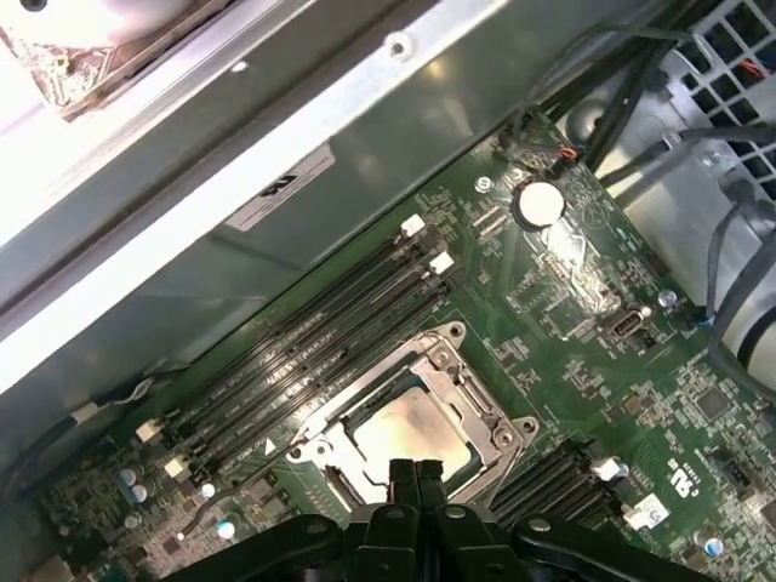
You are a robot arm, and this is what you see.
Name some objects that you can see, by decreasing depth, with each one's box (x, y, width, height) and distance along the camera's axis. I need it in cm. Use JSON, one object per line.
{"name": "black cable", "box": [541, 0, 145, 121], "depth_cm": 23.8}
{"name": "black cable", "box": [706, 201, 47, 120], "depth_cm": 23.5}
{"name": "black cable", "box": [584, 0, 133, 172], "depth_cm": 23.1}
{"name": "black cable", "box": [736, 307, 40, 63], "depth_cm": 22.6}
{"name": "green motherboard", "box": [39, 138, 737, 444], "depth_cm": 22.3}
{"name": "black memory slot", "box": [186, 253, 229, 180], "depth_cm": 22.3}
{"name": "black memory slot", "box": [563, 487, 46, 36], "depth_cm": 21.6}
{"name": "metal CPU socket", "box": [287, 321, 253, 185], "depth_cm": 21.6}
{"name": "black cable", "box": [599, 125, 177, 63], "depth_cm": 20.6}
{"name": "black cable", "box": [514, 23, 171, 106], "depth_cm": 18.6}
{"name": "black cable", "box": [708, 232, 68, 171], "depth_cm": 16.9}

